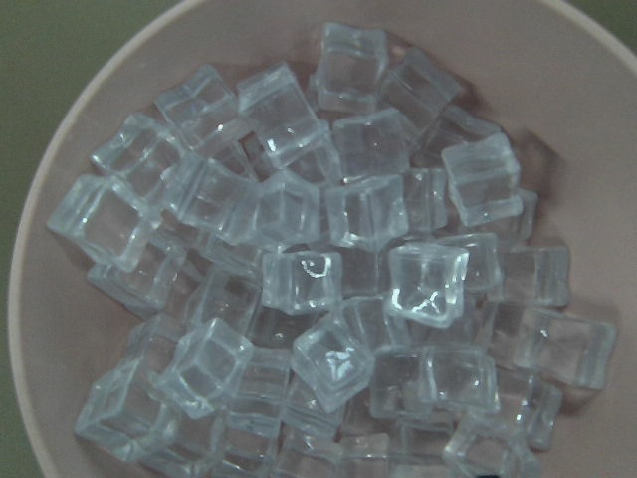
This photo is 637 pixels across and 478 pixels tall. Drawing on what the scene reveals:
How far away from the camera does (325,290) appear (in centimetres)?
16.8

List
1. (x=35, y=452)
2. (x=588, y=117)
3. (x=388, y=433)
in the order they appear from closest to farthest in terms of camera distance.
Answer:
(x=35, y=452) < (x=588, y=117) < (x=388, y=433)

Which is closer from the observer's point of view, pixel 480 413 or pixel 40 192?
pixel 40 192

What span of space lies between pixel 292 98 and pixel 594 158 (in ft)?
0.346

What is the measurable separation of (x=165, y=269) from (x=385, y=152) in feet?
0.297

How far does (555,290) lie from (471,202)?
0.048 meters

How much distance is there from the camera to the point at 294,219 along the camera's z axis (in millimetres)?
166

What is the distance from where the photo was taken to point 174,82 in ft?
0.509

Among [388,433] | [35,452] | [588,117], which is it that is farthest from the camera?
[388,433]

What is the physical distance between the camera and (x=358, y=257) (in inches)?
6.71

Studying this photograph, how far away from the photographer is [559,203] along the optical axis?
0.578 ft

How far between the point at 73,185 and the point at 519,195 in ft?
0.515

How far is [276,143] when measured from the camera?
0.526 ft

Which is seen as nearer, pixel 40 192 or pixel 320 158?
pixel 40 192

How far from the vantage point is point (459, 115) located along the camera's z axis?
17.5 cm

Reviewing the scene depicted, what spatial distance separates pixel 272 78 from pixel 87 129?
0.196ft

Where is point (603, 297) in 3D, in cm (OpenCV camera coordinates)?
(10.3, 2.0, 16.7)

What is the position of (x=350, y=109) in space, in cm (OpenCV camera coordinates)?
(1.2, -4.9, 16.9)

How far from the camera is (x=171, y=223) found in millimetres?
167

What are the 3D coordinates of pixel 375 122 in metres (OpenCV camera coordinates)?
(0.020, -0.043, 0.167)

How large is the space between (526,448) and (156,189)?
0.160 meters

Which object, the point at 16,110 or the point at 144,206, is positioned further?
the point at 16,110

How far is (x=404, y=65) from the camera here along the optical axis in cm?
16.7
